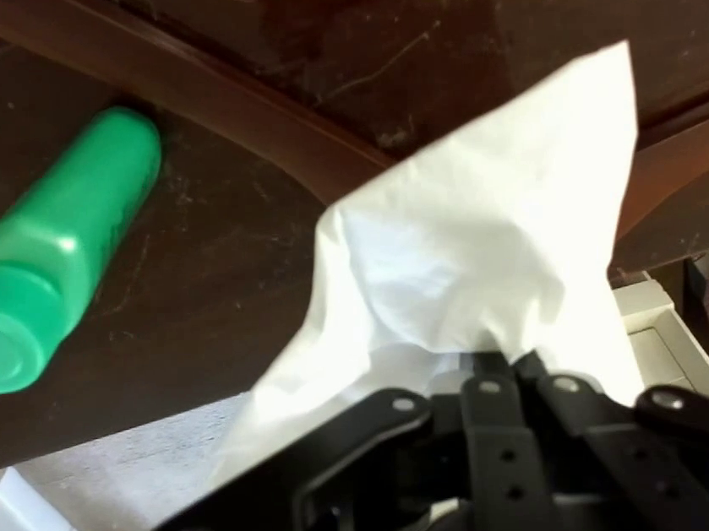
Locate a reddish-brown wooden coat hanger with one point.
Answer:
(220, 98)

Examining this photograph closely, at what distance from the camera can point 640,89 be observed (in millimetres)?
200

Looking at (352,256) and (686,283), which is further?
(686,283)

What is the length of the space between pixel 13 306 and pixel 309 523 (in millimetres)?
75

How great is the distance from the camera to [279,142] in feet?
0.657

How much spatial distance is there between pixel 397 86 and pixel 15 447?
223mm

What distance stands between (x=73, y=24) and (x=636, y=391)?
0.176m

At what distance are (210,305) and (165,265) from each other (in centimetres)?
2.3

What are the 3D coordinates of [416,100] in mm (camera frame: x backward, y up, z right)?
(-199, 53, 20)

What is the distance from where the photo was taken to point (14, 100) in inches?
7.65

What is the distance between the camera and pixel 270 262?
228 millimetres

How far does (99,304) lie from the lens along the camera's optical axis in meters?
0.236

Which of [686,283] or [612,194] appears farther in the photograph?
[686,283]

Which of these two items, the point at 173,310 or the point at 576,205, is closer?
the point at 576,205

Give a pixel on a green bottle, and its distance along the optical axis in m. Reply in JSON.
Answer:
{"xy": [58, 229], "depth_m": 0.141}

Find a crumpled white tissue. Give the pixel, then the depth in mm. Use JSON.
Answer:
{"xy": [466, 238], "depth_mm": 136}

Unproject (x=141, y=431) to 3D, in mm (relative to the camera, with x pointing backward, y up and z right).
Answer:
(-1316, -351, -446)

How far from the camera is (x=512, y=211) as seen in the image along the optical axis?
0.434 ft

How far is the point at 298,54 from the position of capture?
191 mm

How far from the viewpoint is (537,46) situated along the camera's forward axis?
192mm
